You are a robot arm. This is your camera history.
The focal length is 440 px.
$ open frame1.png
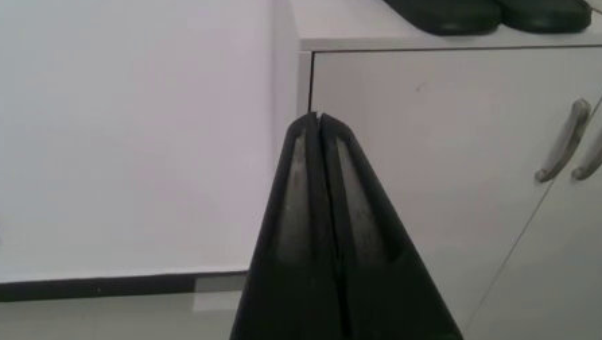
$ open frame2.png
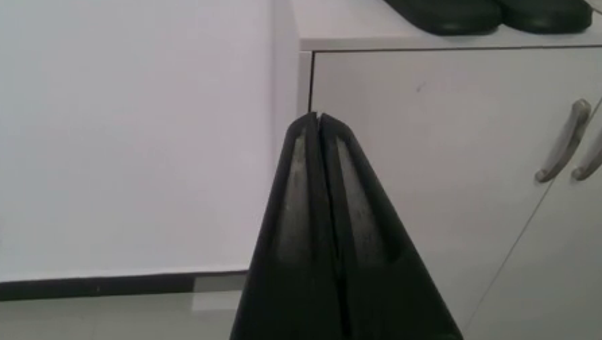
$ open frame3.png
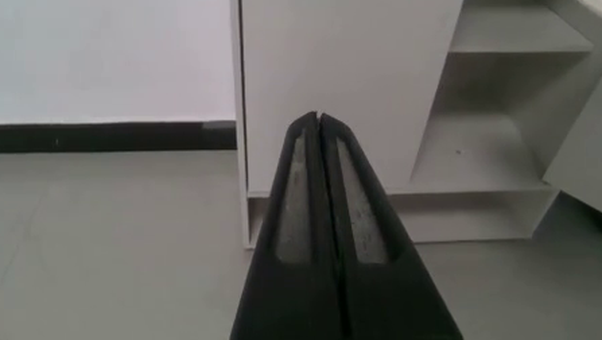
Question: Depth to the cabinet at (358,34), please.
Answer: I'd say 546 millimeters.

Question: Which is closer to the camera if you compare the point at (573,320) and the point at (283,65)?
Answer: It's the point at (283,65).

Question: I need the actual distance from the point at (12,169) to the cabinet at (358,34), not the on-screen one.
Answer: 794 millimeters or so.

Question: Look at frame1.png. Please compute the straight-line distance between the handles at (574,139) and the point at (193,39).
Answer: approx 506 millimeters

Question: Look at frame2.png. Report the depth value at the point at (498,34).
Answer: Depth: 360 millimeters.

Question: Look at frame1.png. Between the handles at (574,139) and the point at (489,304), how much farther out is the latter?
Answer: Just about 242 millimeters.

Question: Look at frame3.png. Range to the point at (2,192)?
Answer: The point at (2,192) sits about 861 millimeters away.

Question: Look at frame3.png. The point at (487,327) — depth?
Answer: Looks like 777 millimeters.

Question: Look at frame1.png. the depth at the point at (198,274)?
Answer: 1026 millimeters from the camera.

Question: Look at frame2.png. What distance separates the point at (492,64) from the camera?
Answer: The point at (492,64) sits about 372 millimeters away.

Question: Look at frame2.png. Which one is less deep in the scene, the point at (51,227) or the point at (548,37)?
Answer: The closer one is the point at (548,37).

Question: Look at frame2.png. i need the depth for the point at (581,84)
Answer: The depth is 403 millimeters.

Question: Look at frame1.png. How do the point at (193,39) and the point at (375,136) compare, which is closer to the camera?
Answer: Going with the point at (375,136).

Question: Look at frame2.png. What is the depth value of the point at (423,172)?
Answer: Roughly 451 millimeters.

